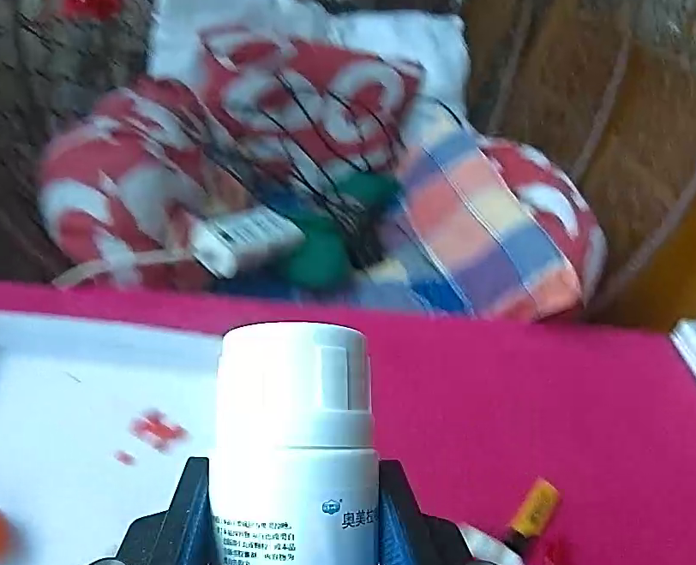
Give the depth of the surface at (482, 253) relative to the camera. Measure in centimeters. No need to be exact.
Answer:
67
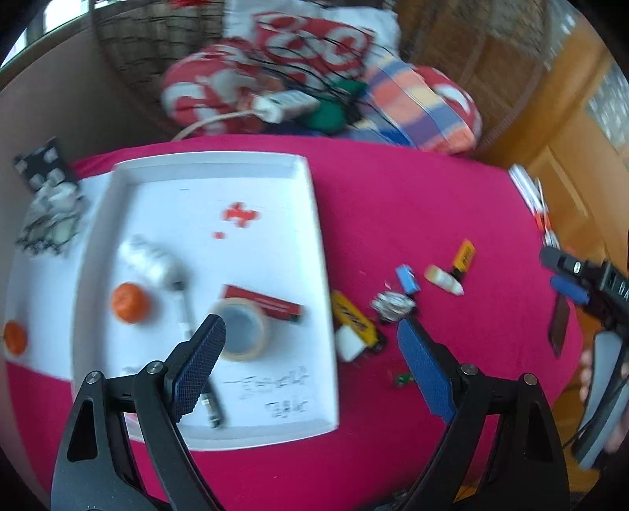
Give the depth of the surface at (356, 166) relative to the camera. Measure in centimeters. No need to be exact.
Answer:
36
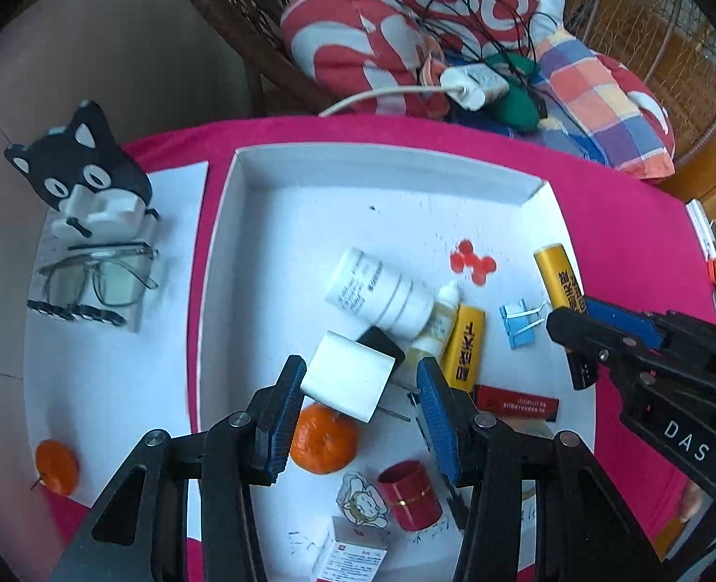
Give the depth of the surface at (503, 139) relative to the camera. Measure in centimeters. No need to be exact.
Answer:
27
